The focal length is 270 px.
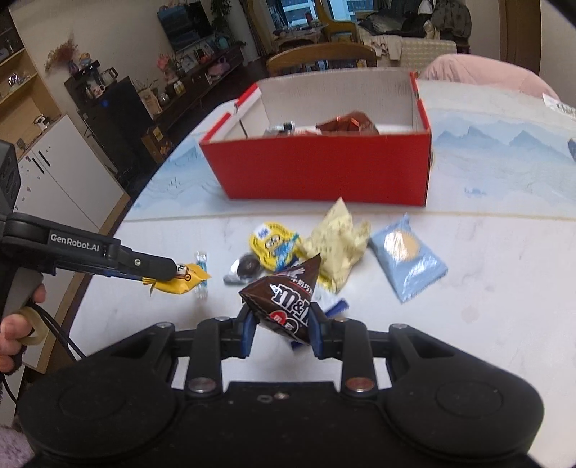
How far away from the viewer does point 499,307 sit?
0.199 meters

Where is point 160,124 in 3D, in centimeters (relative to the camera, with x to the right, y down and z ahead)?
(-121.9, -120.4, 226.1)

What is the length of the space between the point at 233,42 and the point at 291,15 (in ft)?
3.866

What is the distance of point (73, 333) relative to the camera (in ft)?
1.096

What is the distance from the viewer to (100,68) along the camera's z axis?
1754mm

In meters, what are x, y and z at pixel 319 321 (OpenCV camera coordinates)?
(0.016, 0.032, 0.111)

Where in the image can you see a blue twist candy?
(202, 262)

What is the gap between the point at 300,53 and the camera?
0.884 metres

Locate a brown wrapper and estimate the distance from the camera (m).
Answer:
[346, 126], 0.347 m

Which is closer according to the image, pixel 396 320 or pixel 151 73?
pixel 396 320

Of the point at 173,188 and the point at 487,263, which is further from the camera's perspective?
the point at 173,188

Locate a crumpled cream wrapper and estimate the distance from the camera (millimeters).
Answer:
[338,245], 255 millimeters

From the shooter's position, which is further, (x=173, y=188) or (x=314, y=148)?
(x=173, y=188)

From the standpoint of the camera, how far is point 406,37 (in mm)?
1360

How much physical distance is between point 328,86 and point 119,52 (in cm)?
298.3

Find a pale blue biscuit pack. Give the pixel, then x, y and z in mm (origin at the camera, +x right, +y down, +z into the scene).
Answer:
[409, 257], at (128, 12, 251)

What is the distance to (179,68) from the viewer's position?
9.029 feet

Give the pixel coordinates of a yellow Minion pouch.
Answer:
(272,243)

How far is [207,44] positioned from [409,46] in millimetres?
3342

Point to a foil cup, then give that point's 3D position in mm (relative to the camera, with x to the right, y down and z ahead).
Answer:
(245,268), at (-43, 26, 305)

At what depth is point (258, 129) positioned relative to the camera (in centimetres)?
45.5

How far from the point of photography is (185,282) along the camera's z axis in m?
0.223

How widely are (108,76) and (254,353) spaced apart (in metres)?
2.777
